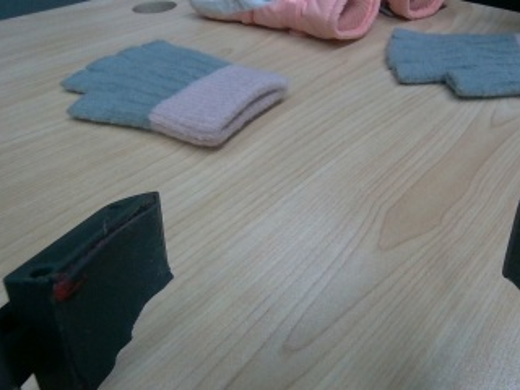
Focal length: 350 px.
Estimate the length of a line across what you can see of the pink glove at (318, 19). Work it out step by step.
True size ≈ 15.1 cm
Edges: (223, 19), (372, 19)
Apparent size = 372 - 223 = 149 px
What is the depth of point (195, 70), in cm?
25.9
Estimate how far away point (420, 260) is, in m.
0.148
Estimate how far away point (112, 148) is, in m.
0.208
